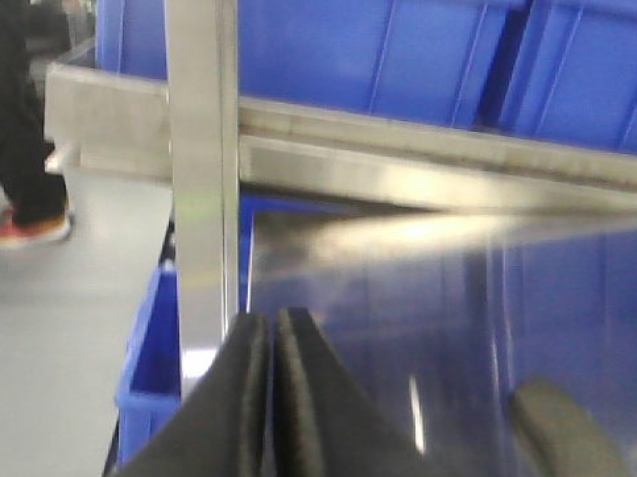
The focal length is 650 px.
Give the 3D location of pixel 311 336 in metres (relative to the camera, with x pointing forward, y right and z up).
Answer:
(0.110, -0.001, -0.016)

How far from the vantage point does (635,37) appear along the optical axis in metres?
0.700

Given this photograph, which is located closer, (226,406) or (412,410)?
(226,406)

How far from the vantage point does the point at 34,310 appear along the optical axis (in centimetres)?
193.2

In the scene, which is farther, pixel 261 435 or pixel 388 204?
pixel 388 204

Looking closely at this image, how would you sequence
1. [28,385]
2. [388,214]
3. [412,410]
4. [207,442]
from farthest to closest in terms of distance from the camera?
[28,385], [388,214], [412,410], [207,442]

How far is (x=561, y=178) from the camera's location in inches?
27.45

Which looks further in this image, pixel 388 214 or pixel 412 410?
pixel 388 214

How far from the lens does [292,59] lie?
715 mm

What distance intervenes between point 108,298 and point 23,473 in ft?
2.349

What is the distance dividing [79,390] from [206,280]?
113.2cm

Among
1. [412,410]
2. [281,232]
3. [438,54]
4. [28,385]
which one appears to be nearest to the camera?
[412,410]

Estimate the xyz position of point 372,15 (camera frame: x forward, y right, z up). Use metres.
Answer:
(0.698, 0.059, 0.243)

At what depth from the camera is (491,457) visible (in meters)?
0.348

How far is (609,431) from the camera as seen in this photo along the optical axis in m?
0.370

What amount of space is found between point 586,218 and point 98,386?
1.339m

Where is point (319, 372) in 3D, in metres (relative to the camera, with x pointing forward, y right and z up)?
(0.096, 0.000, -0.019)

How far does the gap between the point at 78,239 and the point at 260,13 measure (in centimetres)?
189.3

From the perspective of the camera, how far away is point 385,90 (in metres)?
0.741

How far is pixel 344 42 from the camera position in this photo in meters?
0.711

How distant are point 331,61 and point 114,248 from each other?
1781 millimetres

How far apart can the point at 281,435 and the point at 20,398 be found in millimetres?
1695

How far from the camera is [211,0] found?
54.8 centimetres
